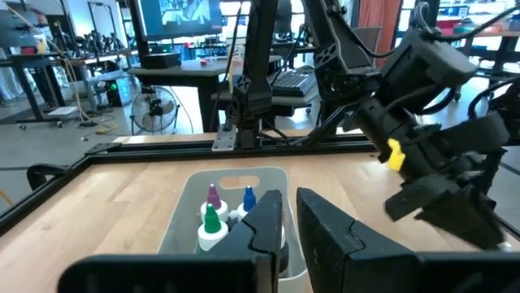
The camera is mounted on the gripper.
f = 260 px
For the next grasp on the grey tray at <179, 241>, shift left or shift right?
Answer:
Left.
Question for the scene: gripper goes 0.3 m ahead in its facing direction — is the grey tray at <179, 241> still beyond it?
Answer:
No.
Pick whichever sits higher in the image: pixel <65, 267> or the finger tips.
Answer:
The finger tips.
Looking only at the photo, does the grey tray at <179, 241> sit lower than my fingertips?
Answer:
Yes.
